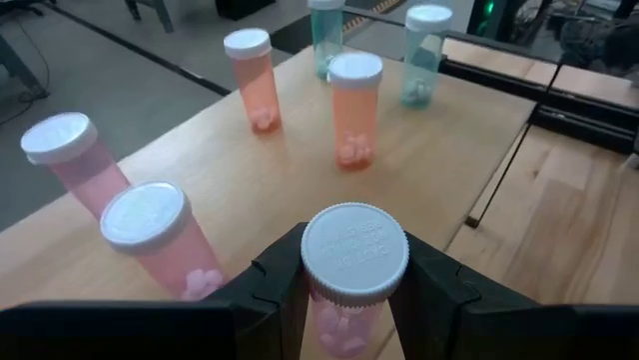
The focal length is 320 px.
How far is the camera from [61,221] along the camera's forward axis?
181 millimetres

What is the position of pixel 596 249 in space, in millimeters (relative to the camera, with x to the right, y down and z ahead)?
(262, 63, 305)

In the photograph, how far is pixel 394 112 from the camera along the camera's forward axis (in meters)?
0.225

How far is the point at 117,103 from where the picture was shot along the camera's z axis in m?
2.045

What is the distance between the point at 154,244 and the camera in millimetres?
99

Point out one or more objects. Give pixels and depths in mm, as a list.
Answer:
- white cap [355, 249]: 80 mm

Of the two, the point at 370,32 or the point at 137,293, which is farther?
the point at 370,32

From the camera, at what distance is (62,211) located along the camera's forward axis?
0.611 feet

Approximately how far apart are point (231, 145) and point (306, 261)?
0.504 feet

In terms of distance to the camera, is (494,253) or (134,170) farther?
(494,253)

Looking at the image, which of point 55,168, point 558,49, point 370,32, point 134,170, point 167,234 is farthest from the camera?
point 370,32

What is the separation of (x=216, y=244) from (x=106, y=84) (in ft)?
8.583

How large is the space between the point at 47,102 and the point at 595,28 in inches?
127.54

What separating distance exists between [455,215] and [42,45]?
375.0 centimetres

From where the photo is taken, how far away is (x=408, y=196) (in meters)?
0.175

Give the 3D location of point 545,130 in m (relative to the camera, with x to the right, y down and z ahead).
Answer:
(0.294, -0.069, 0.421)

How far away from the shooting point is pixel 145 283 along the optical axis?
0.152 meters

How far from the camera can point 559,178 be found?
0.365 m
